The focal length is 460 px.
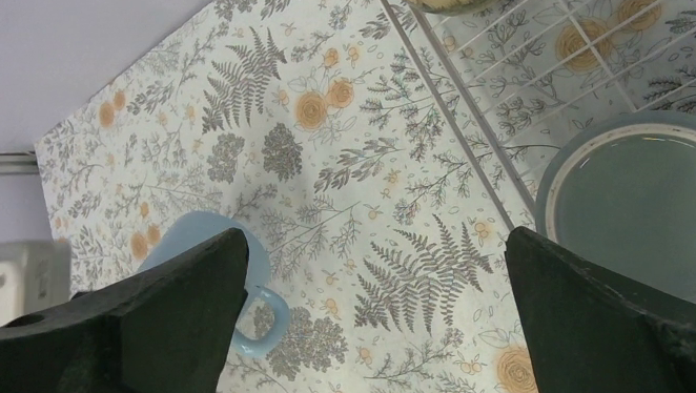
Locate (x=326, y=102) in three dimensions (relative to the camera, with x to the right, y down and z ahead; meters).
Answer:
(-0.021, -0.095, 0.461)

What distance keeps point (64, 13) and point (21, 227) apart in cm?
49.0

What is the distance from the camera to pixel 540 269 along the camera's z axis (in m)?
0.115

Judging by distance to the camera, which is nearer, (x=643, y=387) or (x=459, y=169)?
(x=643, y=387)

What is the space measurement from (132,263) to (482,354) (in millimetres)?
516

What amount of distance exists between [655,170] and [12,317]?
1.046 feet

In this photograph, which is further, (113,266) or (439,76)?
(113,266)

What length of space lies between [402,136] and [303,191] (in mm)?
130

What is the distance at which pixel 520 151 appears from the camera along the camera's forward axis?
1.164 ft

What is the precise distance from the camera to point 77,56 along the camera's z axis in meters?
0.596

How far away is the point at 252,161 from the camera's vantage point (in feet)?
1.723

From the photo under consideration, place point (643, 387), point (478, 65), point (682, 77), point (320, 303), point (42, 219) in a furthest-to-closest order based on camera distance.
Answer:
point (42, 219) → point (320, 303) → point (478, 65) → point (682, 77) → point (643, 387)

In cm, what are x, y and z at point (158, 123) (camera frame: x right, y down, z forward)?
(-25.3, -9.8, 62.1)

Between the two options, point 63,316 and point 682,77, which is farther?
point 682,77

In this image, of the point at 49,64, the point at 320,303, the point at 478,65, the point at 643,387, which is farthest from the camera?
the point at 49,64

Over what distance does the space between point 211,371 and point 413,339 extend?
0.329 m

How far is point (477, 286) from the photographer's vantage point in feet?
1.259

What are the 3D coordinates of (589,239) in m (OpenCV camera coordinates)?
(0.118, 0.021, 0.215)

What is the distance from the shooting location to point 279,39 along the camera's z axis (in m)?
0.490

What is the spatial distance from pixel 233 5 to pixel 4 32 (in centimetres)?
24.7

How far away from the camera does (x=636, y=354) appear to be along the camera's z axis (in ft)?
0.235

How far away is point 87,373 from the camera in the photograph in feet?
0.238

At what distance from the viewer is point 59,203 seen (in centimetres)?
79.0
